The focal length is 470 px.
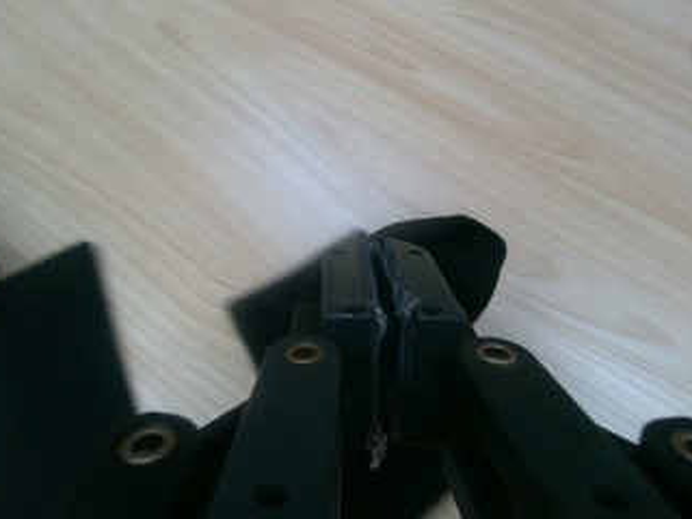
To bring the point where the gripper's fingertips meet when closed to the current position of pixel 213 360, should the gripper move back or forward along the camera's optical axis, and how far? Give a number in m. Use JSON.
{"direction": "forward", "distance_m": 0.087}

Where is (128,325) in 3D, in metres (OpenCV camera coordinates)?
(-0.097, 0.030, 0.206)

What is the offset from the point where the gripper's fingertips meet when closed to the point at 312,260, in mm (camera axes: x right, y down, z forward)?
(-20, -6, 104)

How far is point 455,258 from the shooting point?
8.25 inches

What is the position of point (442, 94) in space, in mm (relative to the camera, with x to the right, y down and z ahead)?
(51, -88, 253)

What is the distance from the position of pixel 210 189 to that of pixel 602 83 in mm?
213

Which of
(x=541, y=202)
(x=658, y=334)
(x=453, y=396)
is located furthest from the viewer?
(x=541, y=202)

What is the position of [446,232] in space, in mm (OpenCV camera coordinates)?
(45, -12, 216)

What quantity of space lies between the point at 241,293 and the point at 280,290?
0.058ft

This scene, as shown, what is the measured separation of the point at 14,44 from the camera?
0.887 feet

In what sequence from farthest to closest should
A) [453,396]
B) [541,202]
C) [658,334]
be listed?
[541,202] > [658,334] > [453,396]

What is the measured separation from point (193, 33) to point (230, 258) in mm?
147

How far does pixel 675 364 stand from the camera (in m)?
0.199

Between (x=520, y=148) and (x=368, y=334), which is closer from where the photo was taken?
(x=368, y=334)

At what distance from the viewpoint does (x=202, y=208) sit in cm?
22.8

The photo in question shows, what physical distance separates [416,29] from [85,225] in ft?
0.686

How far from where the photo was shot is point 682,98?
25.0 cm

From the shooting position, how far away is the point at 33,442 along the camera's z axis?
184mm

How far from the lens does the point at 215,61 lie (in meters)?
0.263

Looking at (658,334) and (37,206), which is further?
(37,206)

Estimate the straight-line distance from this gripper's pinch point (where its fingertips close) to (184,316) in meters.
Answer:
0.123

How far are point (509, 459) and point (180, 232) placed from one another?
0.648 feet

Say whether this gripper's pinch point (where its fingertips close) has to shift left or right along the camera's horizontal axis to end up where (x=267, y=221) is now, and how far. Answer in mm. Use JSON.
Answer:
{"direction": "left", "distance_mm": 42}

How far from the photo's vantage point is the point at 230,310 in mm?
208

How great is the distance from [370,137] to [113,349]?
0.520ft

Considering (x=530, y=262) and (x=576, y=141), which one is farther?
(x=576, y=141)

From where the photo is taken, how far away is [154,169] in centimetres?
23.7
